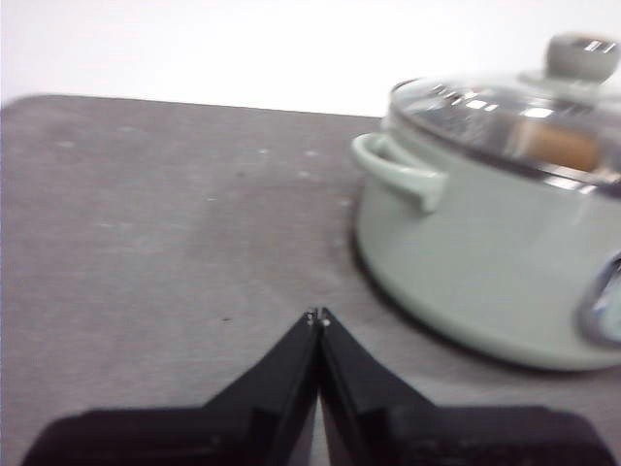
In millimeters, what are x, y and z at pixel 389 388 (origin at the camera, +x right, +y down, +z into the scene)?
(14, 30, 85)

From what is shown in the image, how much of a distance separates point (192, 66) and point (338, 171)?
333 millimetres

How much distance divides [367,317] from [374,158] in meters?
0.12

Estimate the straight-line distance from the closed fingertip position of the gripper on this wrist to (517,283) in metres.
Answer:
0.16

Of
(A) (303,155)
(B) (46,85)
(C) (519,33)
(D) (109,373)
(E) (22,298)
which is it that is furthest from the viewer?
(C) (519,33)

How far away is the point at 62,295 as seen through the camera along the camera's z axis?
30.3 cm

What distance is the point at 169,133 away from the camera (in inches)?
23.31

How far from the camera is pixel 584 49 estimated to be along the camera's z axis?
0.914ft

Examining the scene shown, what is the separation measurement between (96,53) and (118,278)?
49.9 centimetres

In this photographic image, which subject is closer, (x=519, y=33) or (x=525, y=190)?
(x=525, y=190)

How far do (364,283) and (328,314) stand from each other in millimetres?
228

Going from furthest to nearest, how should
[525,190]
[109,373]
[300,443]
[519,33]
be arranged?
[519,33] → [109,373] → [525,190] → [300,443]

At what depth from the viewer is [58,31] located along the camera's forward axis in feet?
2.12

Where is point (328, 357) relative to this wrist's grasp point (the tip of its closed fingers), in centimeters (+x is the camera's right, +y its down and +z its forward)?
(0.3, 0.1, -3.3)

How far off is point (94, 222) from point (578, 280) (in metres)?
0.37

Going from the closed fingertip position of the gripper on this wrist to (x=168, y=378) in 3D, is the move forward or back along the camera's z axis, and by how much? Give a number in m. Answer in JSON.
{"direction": "forward", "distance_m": 0.124}

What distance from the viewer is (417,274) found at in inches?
11.37

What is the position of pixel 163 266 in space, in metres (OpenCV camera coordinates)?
(-0.120, 0.026, 0.343)

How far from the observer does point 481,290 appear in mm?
262

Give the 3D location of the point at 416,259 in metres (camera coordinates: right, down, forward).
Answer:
(0.064, 0.017, 0.286)

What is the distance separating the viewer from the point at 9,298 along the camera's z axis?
29.4cm

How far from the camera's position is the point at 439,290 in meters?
0.28

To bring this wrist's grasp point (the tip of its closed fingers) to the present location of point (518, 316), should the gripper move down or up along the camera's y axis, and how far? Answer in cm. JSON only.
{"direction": "down", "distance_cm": 2.2}

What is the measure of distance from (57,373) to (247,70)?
0.59m

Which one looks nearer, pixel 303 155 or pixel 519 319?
pixel 519 319

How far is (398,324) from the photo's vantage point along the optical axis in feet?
1.05

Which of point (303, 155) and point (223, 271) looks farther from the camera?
point (303, 155)
